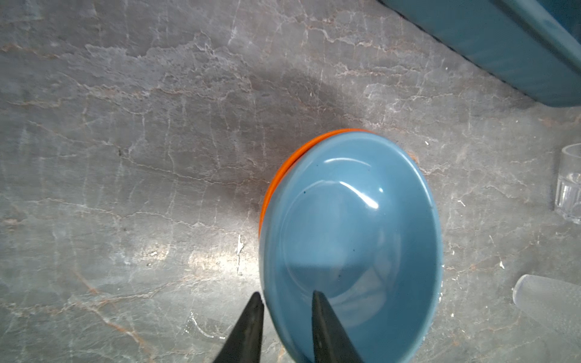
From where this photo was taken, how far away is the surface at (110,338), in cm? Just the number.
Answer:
14.4
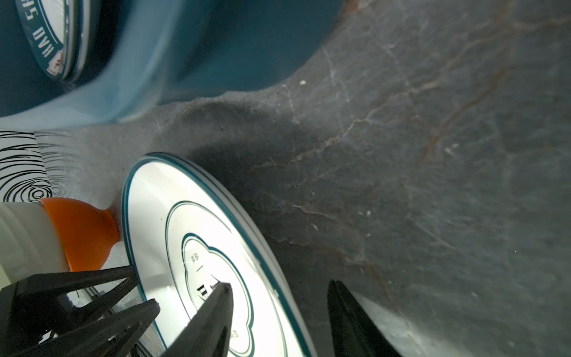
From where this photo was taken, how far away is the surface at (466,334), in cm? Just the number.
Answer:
7.8
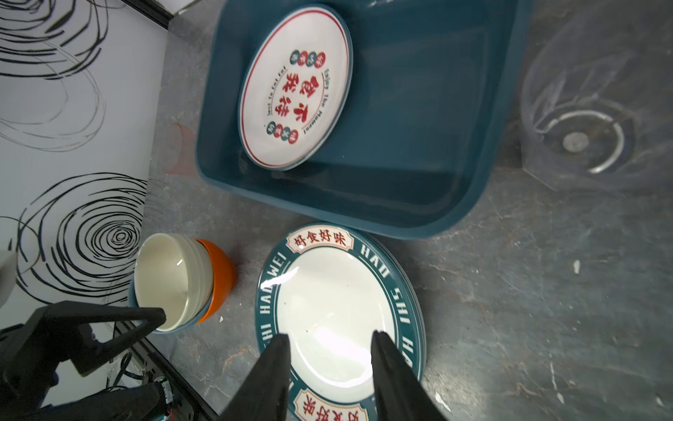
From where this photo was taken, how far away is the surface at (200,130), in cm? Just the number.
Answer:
32.7
